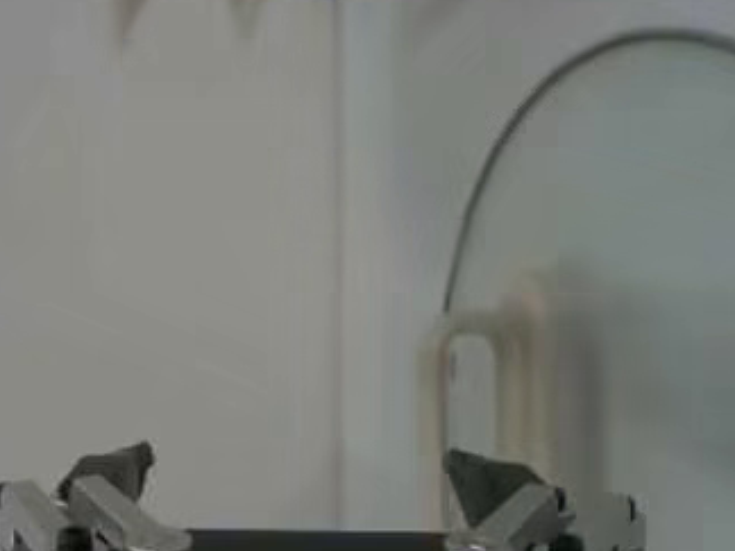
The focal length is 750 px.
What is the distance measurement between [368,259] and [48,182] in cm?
28.7

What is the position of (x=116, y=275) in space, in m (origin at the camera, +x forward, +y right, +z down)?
(0.629, -0.219, 0.000)

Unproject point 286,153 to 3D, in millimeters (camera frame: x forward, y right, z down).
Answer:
(677, -75, -111)

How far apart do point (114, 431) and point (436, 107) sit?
0.382 meters

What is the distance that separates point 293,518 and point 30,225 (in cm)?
34.2

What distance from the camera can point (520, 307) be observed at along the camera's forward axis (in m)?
0.360

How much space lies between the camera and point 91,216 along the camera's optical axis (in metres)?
0.628

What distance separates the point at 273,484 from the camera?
64.7 cm

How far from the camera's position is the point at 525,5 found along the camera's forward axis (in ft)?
1.179

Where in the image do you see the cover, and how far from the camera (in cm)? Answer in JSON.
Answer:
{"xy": [722, 357], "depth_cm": 24.7}

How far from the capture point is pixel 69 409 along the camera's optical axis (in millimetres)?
609

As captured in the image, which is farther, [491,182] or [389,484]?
[389,484]

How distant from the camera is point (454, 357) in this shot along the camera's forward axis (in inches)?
17.16

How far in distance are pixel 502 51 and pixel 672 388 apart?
0.191 metres

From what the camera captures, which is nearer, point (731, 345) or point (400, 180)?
point (731, 345)

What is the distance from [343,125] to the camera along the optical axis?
66.3 cm

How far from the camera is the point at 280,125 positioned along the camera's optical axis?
26.68 inches

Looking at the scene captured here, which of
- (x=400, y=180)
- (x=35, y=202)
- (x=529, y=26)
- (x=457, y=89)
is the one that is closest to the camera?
(x=529, y=26)
